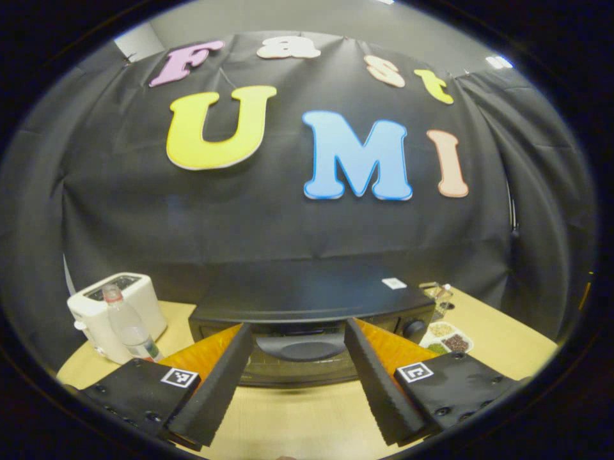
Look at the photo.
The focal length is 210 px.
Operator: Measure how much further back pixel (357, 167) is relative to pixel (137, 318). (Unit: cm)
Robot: 36.8 cm
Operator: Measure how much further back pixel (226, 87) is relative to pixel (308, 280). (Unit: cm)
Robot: 15.2 cm
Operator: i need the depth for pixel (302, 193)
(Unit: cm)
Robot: 55.7 cm
